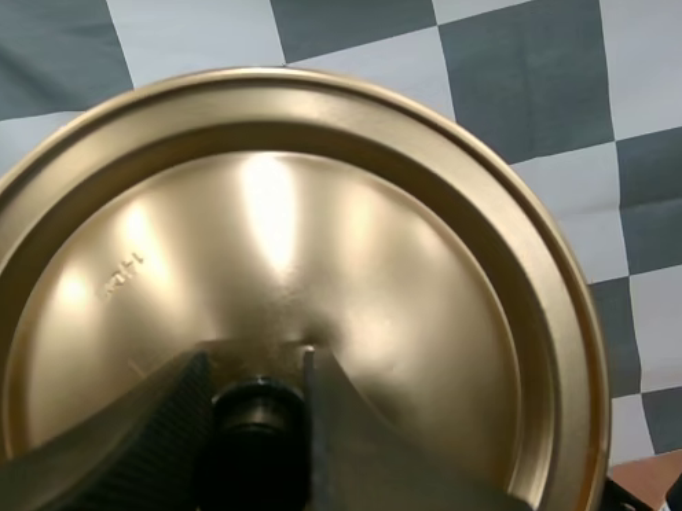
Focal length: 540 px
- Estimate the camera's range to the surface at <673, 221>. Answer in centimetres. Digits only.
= 59.1
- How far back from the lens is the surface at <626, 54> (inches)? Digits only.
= 21.2
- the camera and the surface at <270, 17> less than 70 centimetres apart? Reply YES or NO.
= YES
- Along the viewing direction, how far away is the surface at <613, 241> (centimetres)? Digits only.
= 60.3
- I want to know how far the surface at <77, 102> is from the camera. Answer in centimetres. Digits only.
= 53.7
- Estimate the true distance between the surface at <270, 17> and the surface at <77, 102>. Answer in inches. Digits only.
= 8.6
